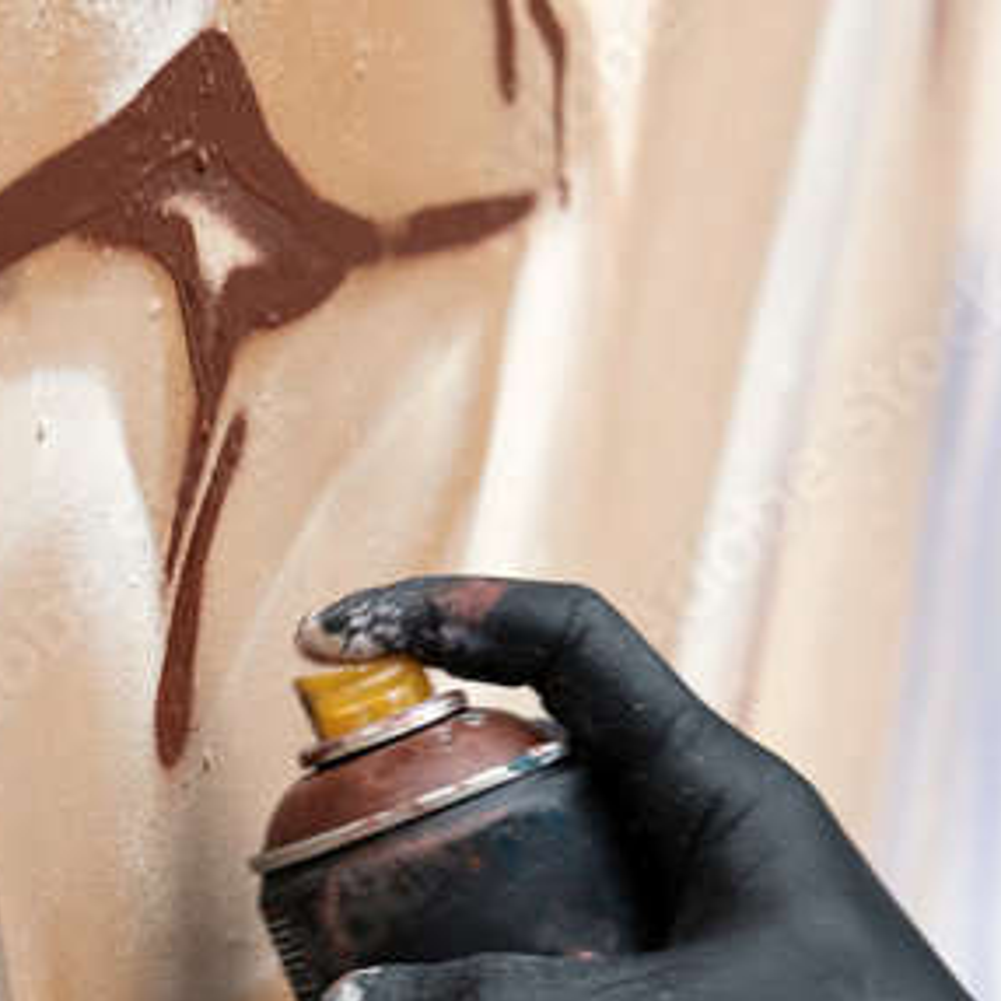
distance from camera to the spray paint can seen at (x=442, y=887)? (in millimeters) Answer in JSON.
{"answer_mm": 572}
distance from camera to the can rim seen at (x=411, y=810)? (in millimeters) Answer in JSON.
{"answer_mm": 574}
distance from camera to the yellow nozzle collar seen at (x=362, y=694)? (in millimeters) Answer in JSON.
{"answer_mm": 597}
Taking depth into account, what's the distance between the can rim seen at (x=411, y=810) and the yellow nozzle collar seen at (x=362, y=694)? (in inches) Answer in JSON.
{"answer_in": 1.3}
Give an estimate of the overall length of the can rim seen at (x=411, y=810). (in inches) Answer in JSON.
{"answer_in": 2.6}
